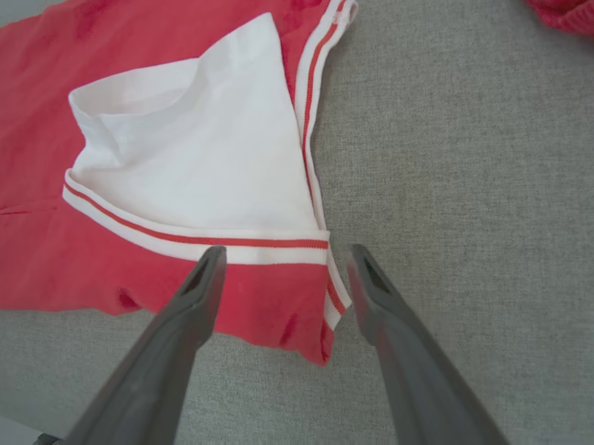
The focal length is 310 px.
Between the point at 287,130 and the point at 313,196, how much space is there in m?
0.03

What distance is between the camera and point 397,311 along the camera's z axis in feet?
0.25

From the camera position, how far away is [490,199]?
0.13m

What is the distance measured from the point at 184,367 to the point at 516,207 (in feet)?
0.45

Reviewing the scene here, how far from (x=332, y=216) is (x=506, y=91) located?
9.7cm

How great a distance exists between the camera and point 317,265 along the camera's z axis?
5.04 inches

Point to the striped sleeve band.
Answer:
(198, 237)

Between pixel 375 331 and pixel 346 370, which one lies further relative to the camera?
pixel 346 370

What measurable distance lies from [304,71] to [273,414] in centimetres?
16.6

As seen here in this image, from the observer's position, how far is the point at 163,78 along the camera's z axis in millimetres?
166

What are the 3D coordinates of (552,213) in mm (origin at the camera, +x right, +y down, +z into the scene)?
(105, -4, 122)

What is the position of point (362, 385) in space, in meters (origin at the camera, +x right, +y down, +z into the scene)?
(0.029, 0.073, 0.135)

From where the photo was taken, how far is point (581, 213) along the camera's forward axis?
0.12m

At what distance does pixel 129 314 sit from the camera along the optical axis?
0.567ft

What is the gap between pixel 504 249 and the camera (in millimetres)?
124

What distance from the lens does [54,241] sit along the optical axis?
0.18m

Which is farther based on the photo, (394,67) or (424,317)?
(394,67)

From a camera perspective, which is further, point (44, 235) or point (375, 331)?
point (44, 235)
